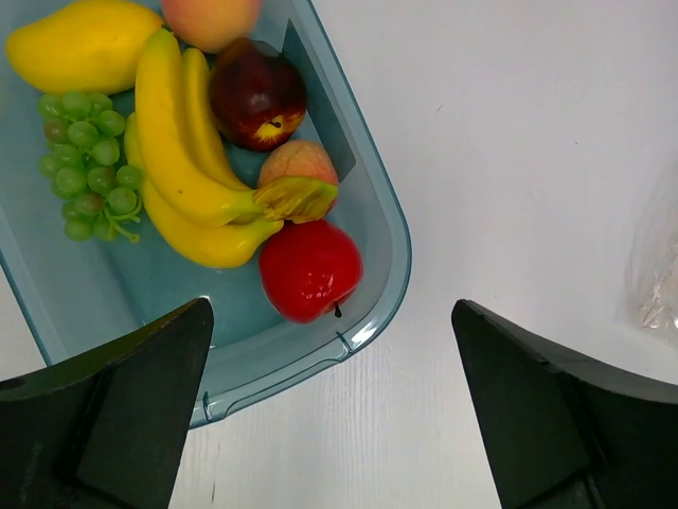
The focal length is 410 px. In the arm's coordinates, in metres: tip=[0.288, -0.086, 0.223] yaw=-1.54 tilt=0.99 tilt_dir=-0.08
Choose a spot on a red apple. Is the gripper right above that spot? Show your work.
Red apple: at (257, 89)
Spot straight below the gripper: (304, 309)
Error right in the picture ≈ -0.037 m
Error up in the picture ≈ 0.159 m
Picture right, in the arm's axes = (cos(yaw), sin(yaw)) = (cos(-1.54), sin(-1.54)) = (0.031, -1.000)
Picture up, in the arm's axes = (-sin(yaw), cos(yaw)) = (1.000, 0.031)
Move = error right × picture right + error up × picture up = -0.037 × (0.031, -1.000) + 0.159 × (1.000, 0.031) = (0.158, 0.042) m
New position = tip + move = (0.288, -0.086) + (0.158, 0.042) = (0.446, -0.044) m
Distance to move = √(0.158² + 0.042²) = 0.163 m
Lined up (within 0.02 m)? 0.163 ≥ 0.02, so no
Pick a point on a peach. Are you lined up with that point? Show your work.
Peach: at (206, 23)
Spot straight below the gripper: (304, 309)
Error right in the picture ≈ -0.079 m
Error up in the picture ≈ 0.218 m
Picture right, in the arm's axes = (cos(yaw), sin(yaw)) = (cos(-1.54), sin(-1.54)) = (0.031, -1.000)
Picture up, in the arm's axes = (-sin(yaw), cos(yaw)) = (1.000, 0.031)
Move = error right × picture right + error up × picture up = -0.079 × (0.031, -1.000) + 0.218 × (1.000, 0.031) = (0.216, 0.086) m
New position = tip + move = (0.288, -0.086) + (0.216, 0.086) = (0.504, 0.000) m
Distance to move = √(0.216² + 0.086²) = 0.232 m
Lined up (within 0.02 m)? 0.232 ≥ 0.02, so no
